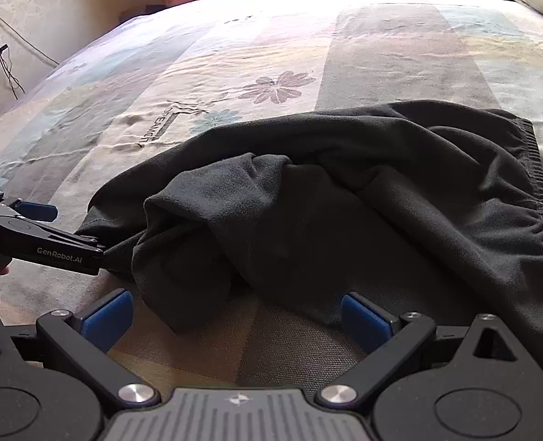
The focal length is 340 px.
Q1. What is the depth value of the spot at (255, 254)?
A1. approx. 0.229 metres

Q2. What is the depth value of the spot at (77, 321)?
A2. approx. 0.087 metres

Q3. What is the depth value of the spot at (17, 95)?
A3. approx. 1.501 metres

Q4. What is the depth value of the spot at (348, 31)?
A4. approx. 0.583 metres

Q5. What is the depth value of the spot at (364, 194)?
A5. approx. 0.256 metres

